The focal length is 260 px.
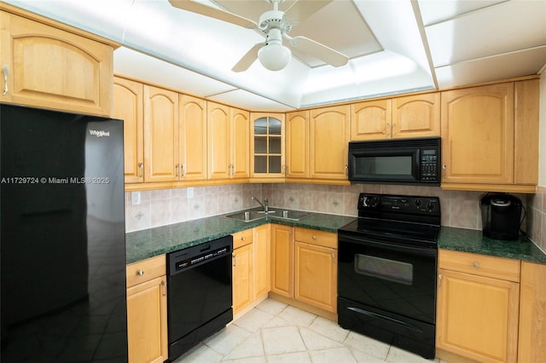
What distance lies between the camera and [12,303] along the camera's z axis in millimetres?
1059

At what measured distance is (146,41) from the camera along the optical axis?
1.51m

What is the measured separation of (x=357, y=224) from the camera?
2.57 m

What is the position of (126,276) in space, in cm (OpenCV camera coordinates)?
(-88, 58, 159)

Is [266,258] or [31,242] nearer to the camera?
[31,242]

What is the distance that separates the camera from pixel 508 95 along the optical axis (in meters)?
1.99

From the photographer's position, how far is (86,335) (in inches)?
50.5

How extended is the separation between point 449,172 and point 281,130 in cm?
172

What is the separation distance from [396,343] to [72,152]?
261cm

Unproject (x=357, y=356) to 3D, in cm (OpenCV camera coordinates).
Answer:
(66, 138, 207)

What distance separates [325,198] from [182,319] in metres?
1.97

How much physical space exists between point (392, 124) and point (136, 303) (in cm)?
249

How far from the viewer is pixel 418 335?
206 cm

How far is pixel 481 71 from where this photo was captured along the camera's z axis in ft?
6.02

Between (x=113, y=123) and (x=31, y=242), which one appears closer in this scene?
(x=31, y=242)

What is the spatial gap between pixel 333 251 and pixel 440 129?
141cm

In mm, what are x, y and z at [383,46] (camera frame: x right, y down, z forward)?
(878, -1074, 2096)

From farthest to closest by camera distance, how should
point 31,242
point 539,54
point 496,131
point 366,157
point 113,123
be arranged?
point 366,157, point 496,131, point 539,54, point 113,123, point 31,242

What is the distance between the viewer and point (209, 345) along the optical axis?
2197 millimetres

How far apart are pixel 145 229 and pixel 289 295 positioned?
1.58 metres

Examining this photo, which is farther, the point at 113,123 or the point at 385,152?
the point at 385,152

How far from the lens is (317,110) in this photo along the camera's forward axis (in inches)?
113

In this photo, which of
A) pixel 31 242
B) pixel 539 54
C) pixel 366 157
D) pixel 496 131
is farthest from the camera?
pixel 366 157
